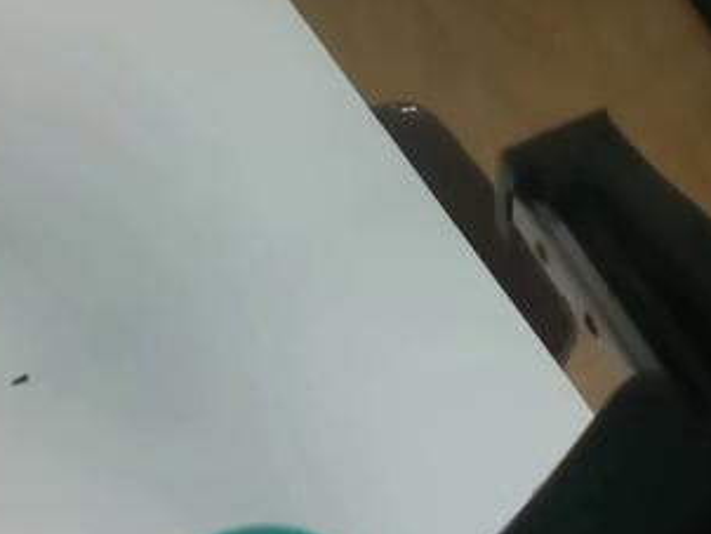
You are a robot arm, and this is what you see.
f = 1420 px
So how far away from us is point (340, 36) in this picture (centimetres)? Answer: ~241.0 cm
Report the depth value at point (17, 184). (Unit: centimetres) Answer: ~43.1 cm
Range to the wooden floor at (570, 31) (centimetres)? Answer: ~307.7 cm
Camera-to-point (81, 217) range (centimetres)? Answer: ~44.3 cm
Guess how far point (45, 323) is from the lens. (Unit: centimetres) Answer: ~40.9 cm
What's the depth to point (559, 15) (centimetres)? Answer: ~306.8 cm
